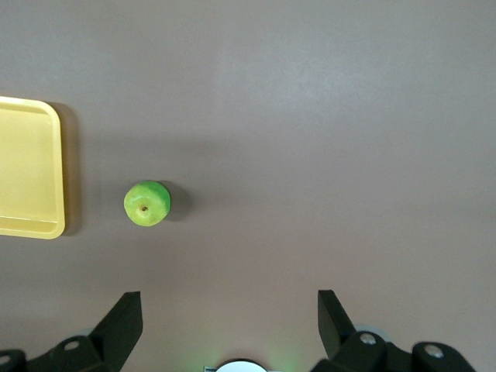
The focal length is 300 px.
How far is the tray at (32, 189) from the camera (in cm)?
57.4
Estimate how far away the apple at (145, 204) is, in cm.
51.7
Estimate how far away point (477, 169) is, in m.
0.569
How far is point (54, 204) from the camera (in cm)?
59.3
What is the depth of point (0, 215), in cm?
60.0
